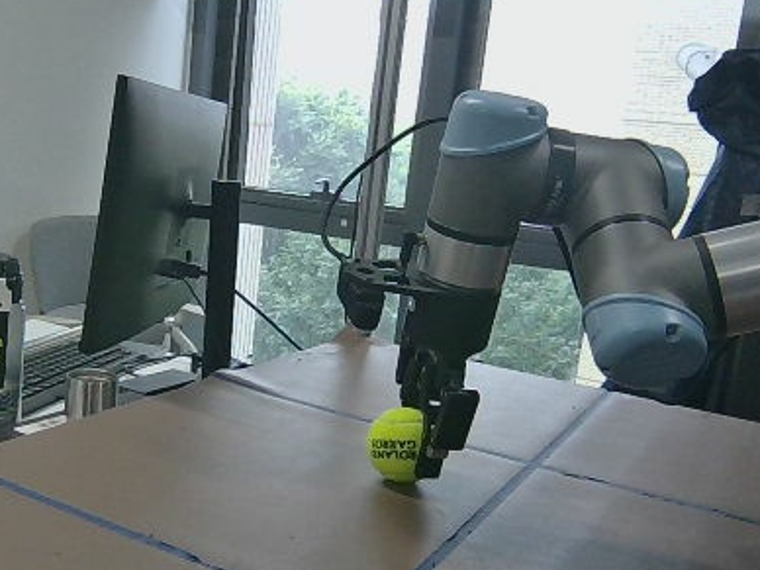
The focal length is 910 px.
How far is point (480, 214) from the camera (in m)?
0.701
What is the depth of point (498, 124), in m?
0.681
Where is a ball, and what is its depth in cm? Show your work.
Pixel: (396, 433)
Edges: (396, 408), (396, 482)
Apparent size = 482 - 408 = 74 px
Physical size ≈ 6.6 cm
Depth = focal length * physical size / apparent size = 910 * 6.6 / 74 = 81.2 cm
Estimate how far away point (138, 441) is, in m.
0.868
